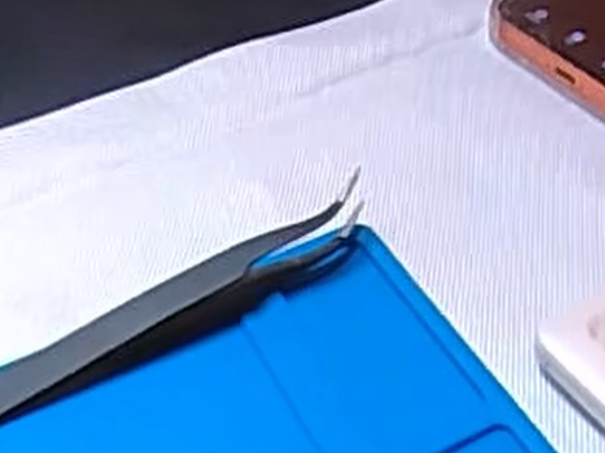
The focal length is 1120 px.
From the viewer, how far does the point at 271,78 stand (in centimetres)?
33.9

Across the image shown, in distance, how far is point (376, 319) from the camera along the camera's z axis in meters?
0.267

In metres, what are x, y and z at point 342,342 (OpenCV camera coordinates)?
(0.009, 0.027, 0.264)

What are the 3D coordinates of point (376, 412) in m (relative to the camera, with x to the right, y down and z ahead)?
(0.016, 0.041, 0.250)

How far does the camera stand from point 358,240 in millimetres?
284

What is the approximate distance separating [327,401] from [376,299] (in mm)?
31

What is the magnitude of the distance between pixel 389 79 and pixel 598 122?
64mm

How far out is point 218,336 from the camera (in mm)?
265

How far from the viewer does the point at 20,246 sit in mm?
332

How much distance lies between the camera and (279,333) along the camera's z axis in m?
0.265

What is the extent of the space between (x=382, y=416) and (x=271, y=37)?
0.480ft

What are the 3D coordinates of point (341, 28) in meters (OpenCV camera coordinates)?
(0.013, -0.064, 0.359)

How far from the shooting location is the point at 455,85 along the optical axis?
0.333 m

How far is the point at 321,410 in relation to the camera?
0.250 meters

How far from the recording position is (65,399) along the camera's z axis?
0.834 feet

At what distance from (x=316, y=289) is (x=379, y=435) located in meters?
0.044
